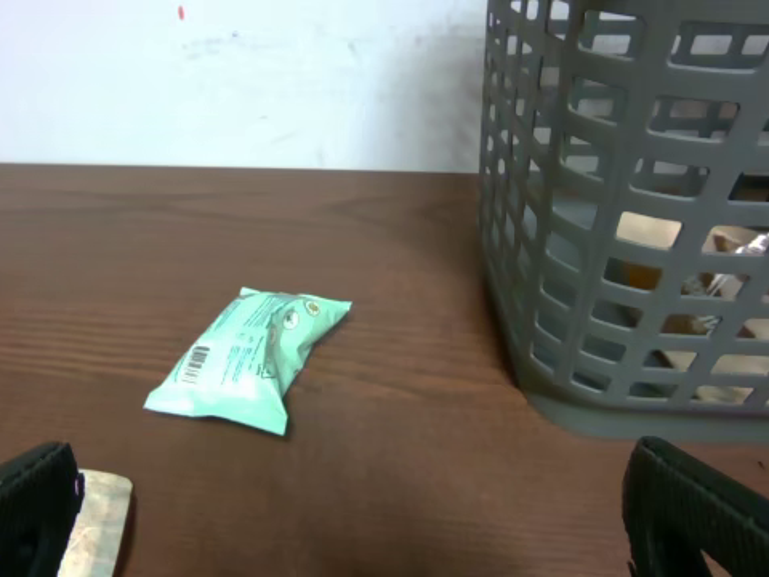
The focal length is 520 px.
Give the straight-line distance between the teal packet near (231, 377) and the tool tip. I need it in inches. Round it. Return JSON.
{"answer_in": 8}
